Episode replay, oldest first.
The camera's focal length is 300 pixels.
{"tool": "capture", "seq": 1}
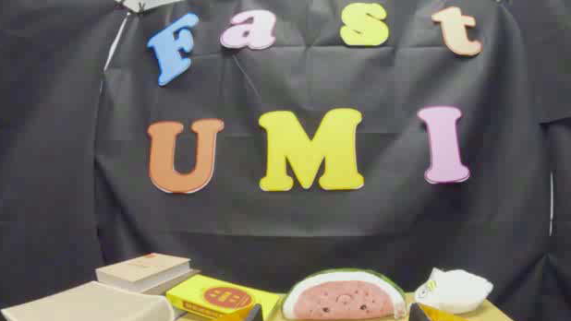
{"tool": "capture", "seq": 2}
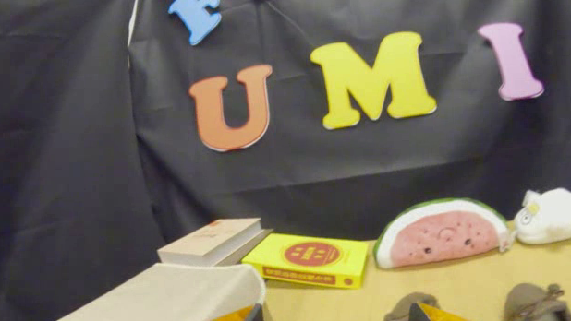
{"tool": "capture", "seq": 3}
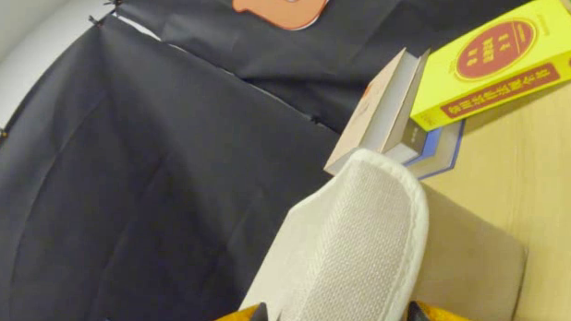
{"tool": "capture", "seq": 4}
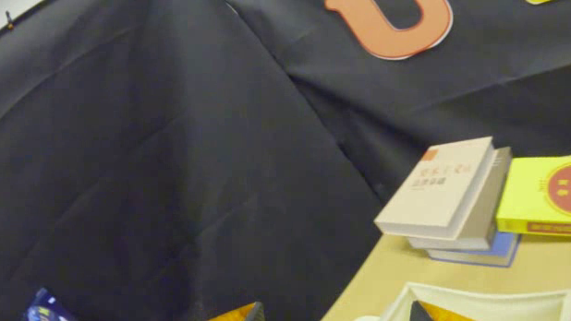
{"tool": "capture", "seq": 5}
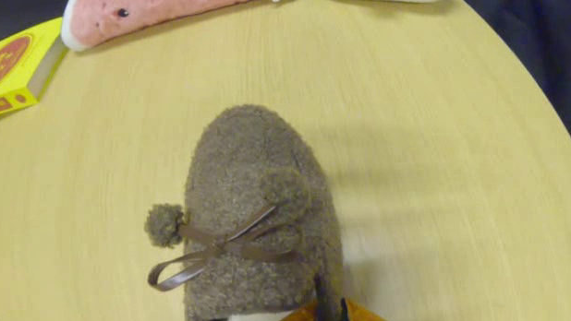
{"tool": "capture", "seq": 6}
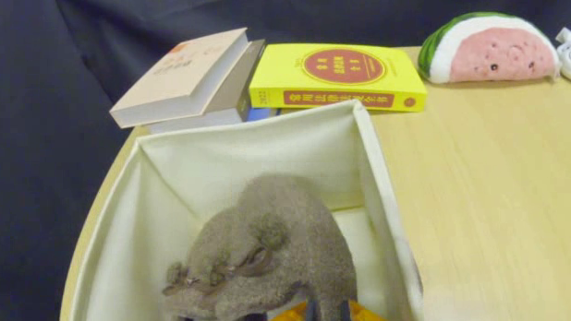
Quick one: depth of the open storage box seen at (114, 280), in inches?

7.1

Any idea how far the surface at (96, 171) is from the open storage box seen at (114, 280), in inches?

29.3

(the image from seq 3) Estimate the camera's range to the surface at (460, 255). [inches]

5.5

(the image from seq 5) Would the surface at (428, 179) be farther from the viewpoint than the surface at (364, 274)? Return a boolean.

true

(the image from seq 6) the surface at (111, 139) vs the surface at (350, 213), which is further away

surface at (111, 139)

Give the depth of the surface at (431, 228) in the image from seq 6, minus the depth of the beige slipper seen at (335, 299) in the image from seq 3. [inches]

6.6

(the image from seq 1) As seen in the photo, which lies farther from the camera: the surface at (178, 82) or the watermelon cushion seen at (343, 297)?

surface at (178, 82)

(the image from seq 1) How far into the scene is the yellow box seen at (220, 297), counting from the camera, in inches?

26.8

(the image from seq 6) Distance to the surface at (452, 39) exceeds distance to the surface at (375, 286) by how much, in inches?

6.8

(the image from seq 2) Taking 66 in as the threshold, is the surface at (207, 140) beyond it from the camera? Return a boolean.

false

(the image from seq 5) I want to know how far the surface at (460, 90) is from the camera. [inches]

9.7

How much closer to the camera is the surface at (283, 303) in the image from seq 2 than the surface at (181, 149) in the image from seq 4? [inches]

14.0

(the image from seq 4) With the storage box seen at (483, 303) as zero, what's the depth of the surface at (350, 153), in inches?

31.6

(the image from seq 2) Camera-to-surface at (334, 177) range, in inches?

36.6

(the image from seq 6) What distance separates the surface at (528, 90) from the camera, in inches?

16.7

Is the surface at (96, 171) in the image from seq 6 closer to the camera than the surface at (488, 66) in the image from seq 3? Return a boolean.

false

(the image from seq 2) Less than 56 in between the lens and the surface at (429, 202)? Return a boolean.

true

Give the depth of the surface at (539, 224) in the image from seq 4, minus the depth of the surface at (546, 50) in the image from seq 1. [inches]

-16.4

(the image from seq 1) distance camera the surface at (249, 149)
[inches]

42.2

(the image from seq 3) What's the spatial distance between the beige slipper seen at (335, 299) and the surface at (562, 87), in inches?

13.6

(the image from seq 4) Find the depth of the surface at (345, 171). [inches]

39.8

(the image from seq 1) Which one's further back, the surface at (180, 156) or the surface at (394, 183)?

surface at (180, 156)

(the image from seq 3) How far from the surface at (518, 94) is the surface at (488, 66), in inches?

2.3

